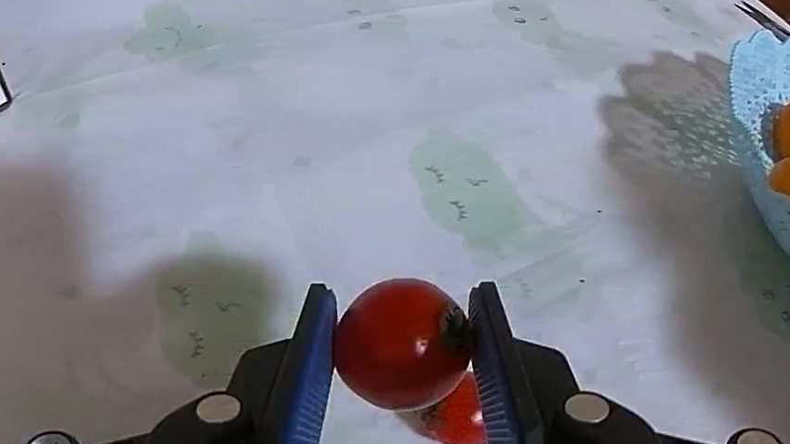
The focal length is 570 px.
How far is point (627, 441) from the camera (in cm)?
7.0
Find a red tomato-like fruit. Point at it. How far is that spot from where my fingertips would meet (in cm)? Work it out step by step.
Where the fingertips would meet: pixel (402, 303), depth: about 13.1 cm
Red tomato-like fruit: pixel (400, 347), depth: about 11.3 cm
Forward = object depth - fingertip depth = 11.3 - 13.1 = -1.8 cm
Right of the fingertips: about 0.0 cm
Down from the fingertips: about 0.5 cm
Distance = sqrt(forward^2 + right^2 + down^2) = sqrt((-1.8)^2 + 0.0^2 + 0.5^2) = 1.9 cm
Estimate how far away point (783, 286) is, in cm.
23.0
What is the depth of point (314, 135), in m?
0.270
